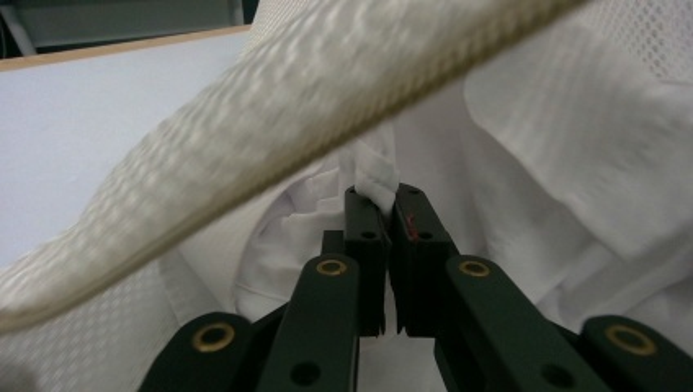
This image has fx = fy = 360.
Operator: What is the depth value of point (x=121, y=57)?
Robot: 12.0 in
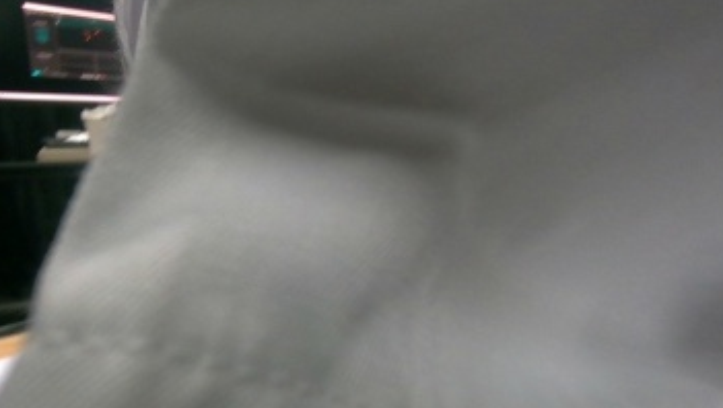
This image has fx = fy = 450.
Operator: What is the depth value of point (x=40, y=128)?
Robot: 62.5 in
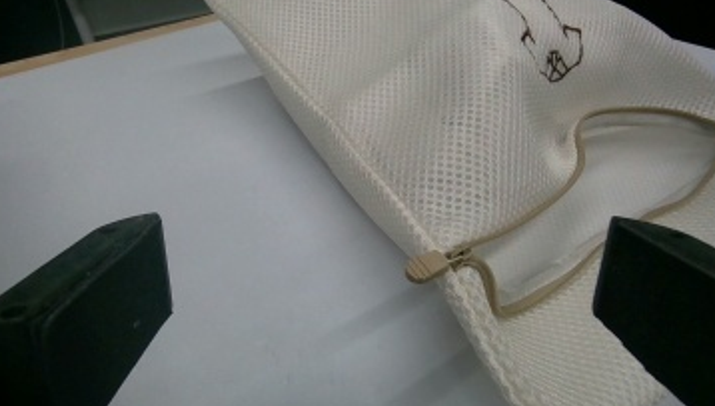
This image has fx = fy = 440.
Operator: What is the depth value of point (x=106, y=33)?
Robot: 56.8 in
